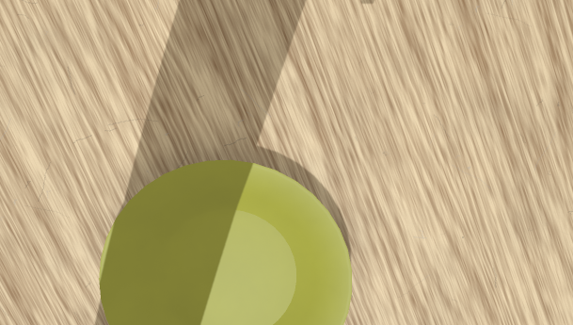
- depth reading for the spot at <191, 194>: 37.5 cm
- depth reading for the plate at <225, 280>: 39.4 cm
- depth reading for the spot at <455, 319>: 40.9 cm
